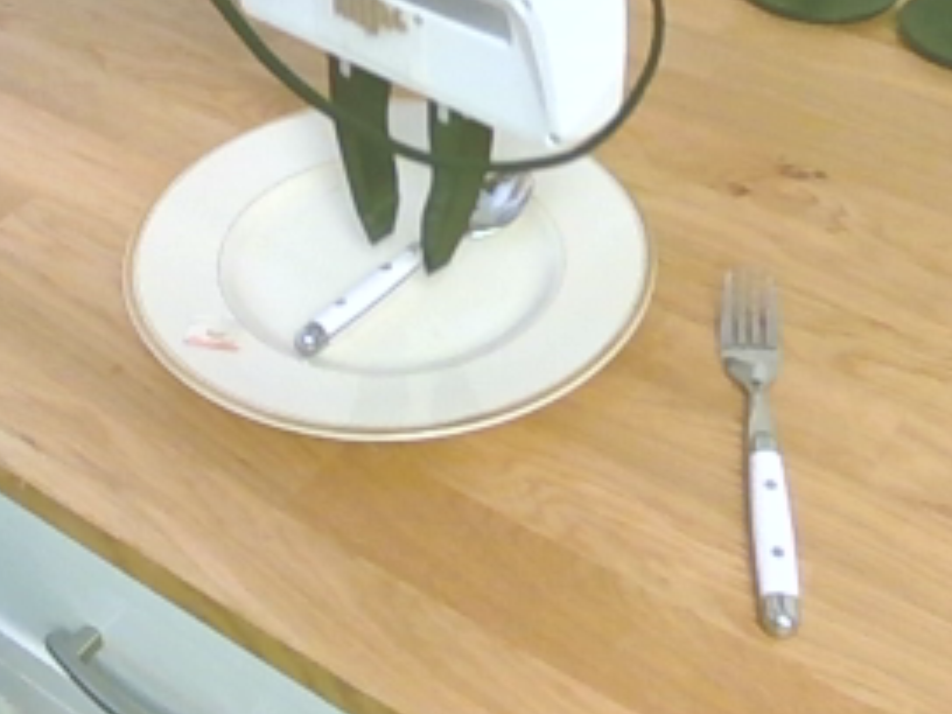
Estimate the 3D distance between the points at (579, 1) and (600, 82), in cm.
3.5
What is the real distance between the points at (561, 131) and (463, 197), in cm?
9.8
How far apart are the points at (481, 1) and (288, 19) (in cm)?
12.0
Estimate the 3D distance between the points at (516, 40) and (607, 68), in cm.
3.6
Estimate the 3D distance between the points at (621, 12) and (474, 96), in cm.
6.8
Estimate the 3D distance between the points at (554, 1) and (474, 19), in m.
0.05
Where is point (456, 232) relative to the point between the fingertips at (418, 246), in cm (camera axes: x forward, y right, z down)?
-2.3, 1.8, -0.7
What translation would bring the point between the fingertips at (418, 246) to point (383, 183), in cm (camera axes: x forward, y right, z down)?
-1.5, -1.6, -2.9
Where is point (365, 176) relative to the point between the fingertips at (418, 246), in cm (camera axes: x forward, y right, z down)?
-1.2, -2.4, -3.2
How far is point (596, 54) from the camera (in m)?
0.51
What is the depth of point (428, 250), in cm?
62.1
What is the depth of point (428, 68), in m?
0.56
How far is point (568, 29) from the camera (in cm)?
49.7
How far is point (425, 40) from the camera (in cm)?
55.2
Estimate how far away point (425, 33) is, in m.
0.55
